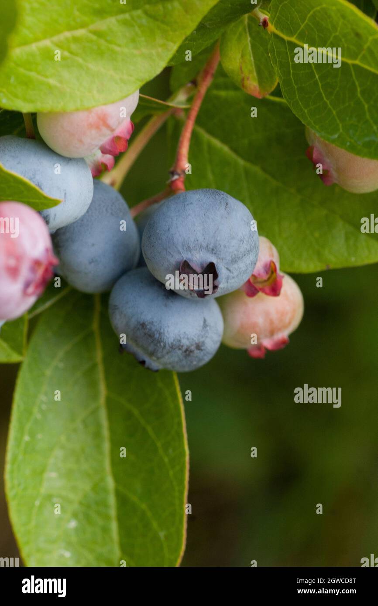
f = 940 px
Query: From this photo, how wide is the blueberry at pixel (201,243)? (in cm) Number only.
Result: 1.5
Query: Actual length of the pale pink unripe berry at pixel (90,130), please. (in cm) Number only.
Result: 1.1
